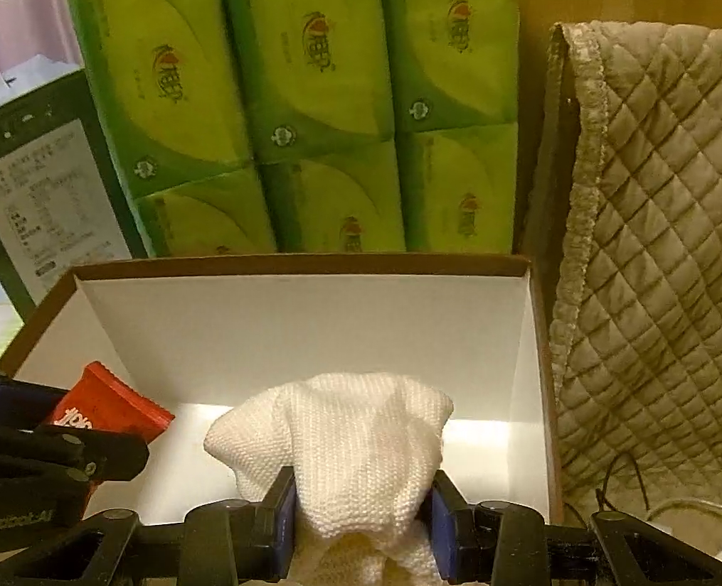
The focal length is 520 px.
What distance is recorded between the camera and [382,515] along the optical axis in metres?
0.112

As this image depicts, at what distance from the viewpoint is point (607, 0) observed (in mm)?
338

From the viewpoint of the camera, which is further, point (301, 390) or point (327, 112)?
point (327, 112)

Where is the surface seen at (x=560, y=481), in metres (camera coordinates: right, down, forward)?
(0.063, 0.058, 0.152)

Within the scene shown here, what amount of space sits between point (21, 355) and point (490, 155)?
0.299m

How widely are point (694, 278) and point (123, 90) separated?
444mm

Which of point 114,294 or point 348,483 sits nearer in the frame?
point 348,483

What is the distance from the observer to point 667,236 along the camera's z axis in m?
0.385

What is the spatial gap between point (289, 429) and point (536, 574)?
9.1 centimetres

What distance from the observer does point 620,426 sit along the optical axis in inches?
20.25

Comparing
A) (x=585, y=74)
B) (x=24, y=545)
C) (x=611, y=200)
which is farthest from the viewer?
(x=611, y=200)

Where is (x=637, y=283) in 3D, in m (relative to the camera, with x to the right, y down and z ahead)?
(0.232, -0.013, 0.409)

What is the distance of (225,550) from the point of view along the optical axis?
0.074 metres

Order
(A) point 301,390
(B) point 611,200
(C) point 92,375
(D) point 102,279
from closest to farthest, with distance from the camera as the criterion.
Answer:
1. (A) point 301,390
2. (C) point 92,375
3. (D) point 102,279
4. (B) point 611,200

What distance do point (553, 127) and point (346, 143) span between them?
172mm

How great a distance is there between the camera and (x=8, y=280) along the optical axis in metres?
0.359

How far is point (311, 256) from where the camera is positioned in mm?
249

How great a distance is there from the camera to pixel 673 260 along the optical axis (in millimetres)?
389

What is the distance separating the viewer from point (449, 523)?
98 millimetres

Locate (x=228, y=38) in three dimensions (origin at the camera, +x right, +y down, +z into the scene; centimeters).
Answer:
(-7.1, -13.9, 26.0)

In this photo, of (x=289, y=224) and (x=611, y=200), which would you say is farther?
(x=611, y=200)

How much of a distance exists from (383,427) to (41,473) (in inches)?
3.58

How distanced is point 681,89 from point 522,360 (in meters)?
0.267
